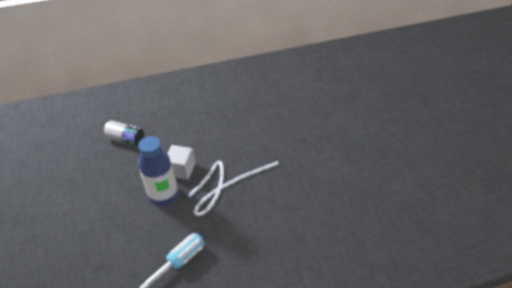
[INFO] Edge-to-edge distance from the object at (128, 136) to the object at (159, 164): 9.5 centimetres
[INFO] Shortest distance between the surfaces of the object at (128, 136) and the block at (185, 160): 7.6 centimetres
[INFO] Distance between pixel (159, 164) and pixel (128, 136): 16.1 centimetres
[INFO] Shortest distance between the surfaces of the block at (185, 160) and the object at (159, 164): 1.4 centimetres
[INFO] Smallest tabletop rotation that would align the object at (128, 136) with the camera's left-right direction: 22°
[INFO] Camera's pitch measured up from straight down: 46°
